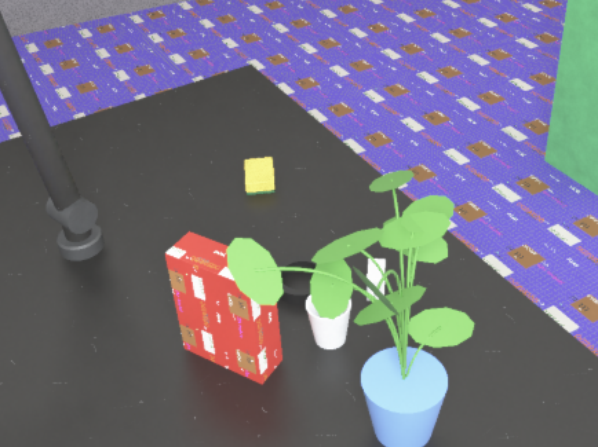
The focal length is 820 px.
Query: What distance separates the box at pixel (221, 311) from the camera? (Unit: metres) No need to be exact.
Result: 1.3 metres
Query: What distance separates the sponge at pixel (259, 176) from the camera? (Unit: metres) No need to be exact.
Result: 1.7 metres
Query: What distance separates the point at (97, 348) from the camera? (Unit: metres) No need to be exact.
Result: 1.4 metres
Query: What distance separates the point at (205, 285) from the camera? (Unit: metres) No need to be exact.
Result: 1.2 metres
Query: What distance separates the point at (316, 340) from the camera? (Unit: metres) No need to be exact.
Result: 1.4 metres
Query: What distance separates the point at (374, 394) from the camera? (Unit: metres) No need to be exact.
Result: 1.1 metres
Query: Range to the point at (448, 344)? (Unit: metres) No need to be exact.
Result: 1.2 metres
